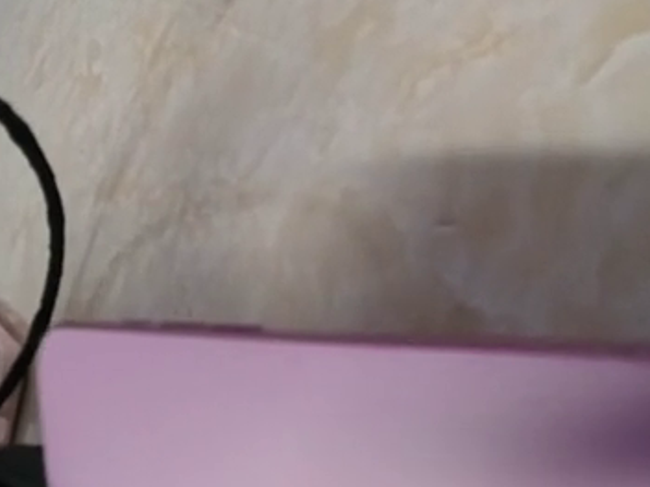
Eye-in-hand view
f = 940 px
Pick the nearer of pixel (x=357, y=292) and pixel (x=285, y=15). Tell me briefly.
Of pixel (x=357, y=292) and pixel (x=285, y=15), the one in front from the camera's view is pixel (x=357, y=292).
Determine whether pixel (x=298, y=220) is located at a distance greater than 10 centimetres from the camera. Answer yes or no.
yes
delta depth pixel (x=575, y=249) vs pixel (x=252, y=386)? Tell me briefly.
Taking pixel (x=252, y=386) as the reference, pixel (x=575, y=249) is farther away by 2.3 centimetres.
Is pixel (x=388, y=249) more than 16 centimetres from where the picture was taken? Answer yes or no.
yes
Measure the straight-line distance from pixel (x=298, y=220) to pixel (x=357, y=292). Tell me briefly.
The straight-line distance between pixel (x=298, y=220) and pixel (x=357, y=292) is 3.9 centimetres.
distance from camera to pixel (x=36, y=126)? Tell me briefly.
In this image, the depth of pixel (x=36, y=126) is roughly 53.0 centimetres.
